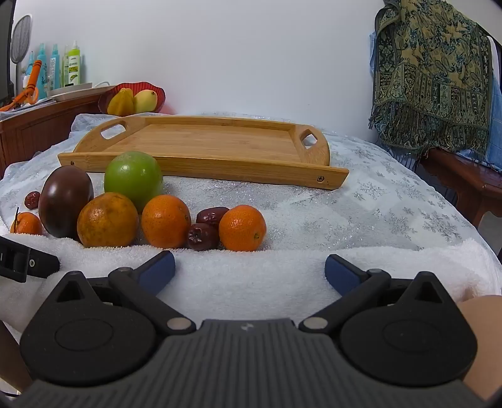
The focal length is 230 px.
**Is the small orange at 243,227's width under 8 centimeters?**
yep

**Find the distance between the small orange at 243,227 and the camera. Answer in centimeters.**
about 16.0 centimeters

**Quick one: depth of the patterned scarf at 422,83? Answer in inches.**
about 20.9 inches

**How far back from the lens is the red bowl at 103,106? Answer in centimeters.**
about 56.6 centimeters

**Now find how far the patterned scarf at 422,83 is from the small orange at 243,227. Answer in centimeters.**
about 78.9 centimeters

